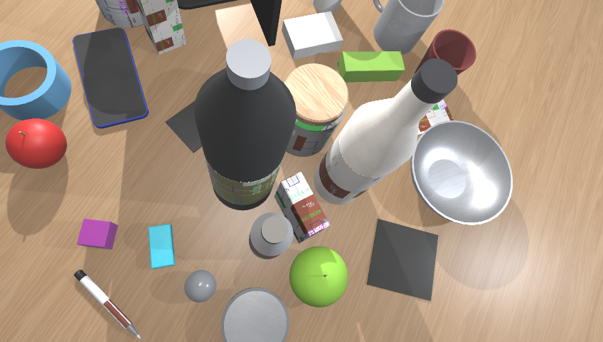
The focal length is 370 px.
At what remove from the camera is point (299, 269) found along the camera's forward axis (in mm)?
460

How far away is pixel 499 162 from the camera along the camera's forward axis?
57.7 cm

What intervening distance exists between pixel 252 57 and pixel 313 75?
0.226 meters

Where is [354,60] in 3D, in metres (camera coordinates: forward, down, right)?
(0.590, -0.177, 0.085)

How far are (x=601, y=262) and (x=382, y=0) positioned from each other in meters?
0.577

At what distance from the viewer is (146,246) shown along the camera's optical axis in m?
0.493

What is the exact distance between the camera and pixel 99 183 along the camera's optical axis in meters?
0.506

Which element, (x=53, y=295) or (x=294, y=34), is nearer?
(x=53, y=295)

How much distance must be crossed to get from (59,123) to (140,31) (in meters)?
0.186

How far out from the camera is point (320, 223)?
451mm

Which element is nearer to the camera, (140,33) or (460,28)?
(140,33)

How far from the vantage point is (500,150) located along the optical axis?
1.875 ft

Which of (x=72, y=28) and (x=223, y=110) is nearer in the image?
(x=223, y=110)

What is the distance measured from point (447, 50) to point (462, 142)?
6.05 inches

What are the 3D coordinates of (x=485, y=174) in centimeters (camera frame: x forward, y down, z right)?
(59.0, 0.6, 29.4)

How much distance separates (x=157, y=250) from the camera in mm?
480

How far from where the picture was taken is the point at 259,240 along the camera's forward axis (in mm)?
430
